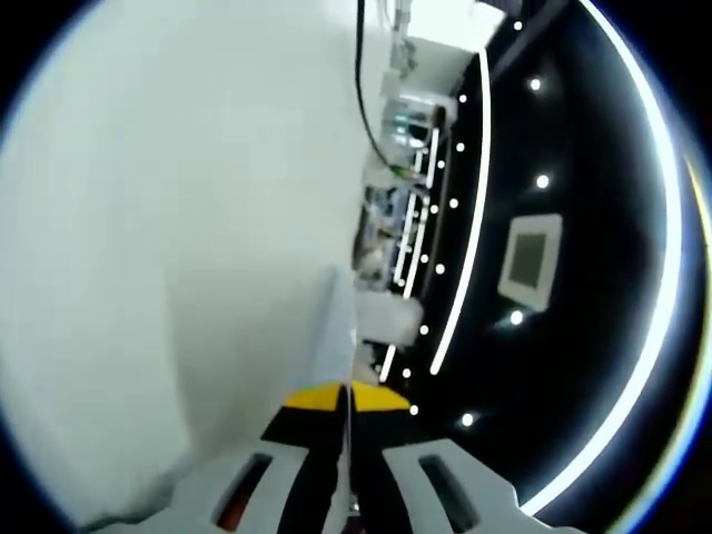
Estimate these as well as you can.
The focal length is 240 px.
| viewer distance to the spot at pixel x=468, y=427 | 2.6 metres |
| d_depth(the spot at pixel x=438, y=277, the spot at pixel x=478, y=337) | 2.3 metres |
| the spot at pixel x=394, y=309 depth | 5.7 metres |
| distance from the spot at pixel x=478, y=259 to the spot at pixel x=438, y=277 | 1.9 metres |
